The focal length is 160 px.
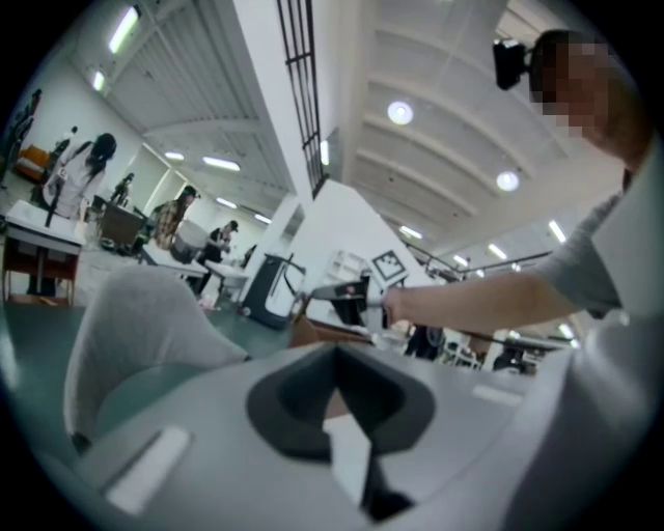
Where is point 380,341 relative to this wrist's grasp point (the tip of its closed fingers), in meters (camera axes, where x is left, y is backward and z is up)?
(-0.970, -2.862, -1.489)

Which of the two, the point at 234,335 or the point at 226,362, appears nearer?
the point at 226,362

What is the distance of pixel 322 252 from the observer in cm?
359.4

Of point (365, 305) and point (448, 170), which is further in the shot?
point (448, 170)

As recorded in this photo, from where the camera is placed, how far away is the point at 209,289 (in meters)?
1.841

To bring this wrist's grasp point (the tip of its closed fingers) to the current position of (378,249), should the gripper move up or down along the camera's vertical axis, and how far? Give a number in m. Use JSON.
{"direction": "up", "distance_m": 0.483}

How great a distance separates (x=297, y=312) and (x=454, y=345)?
905.0 cm

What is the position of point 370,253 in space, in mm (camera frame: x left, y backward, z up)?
(-904, -3633, 325)

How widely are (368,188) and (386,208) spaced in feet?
5.148

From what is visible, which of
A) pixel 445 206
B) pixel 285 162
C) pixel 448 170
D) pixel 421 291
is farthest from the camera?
pixel 445 206

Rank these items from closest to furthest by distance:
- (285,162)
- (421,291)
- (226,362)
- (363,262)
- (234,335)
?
(421,291) → (226,362) → (234,335) → (285,162) → (363,262)

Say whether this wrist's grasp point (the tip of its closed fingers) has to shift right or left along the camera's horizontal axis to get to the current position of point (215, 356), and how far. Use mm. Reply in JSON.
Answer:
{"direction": "left", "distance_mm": 348}

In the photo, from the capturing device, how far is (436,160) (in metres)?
4.124

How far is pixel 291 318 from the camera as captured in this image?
2884mm

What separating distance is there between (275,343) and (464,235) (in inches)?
304.62

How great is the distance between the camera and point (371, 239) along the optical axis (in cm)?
370.0

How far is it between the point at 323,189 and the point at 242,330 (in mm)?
3741

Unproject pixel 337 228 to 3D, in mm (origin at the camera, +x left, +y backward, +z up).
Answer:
(-118, -3714, 937)

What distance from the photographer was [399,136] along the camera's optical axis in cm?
400.0

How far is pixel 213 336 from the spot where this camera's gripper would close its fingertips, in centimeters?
47.4

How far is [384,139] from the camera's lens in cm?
437.1

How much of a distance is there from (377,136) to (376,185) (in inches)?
89.93

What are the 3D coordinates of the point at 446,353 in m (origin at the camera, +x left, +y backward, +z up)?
(-6.091, -6.646, -4.613)

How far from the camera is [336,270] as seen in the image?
11.452ft

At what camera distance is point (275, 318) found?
2.172 meters

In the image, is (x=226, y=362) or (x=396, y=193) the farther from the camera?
(x=396, y=193)

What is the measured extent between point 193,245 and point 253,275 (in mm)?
1336
